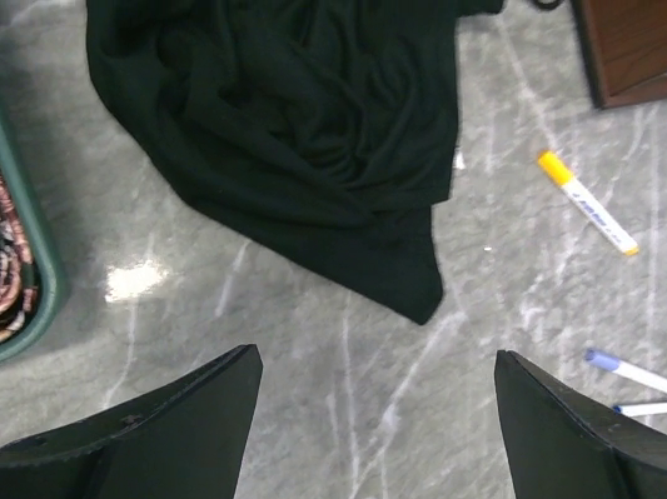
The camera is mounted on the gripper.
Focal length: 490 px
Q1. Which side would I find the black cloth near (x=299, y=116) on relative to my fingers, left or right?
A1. left

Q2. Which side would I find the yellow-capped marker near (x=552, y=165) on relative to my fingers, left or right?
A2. right

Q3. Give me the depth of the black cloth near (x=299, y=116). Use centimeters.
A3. 26.8 cm

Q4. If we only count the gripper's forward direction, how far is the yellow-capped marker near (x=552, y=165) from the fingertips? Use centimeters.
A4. 24.5 cm

